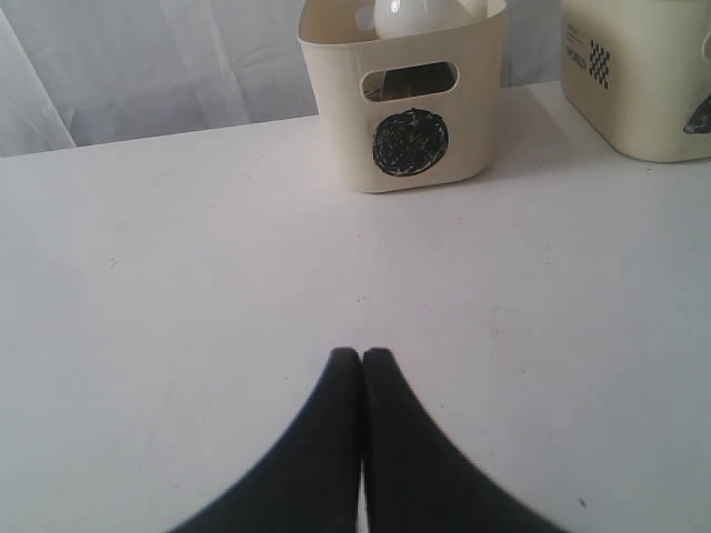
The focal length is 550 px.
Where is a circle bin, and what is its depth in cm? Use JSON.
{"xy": [408, 104], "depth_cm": 45.0}
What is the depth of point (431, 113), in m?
0.457
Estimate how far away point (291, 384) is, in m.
0.335
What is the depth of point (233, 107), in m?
0.772
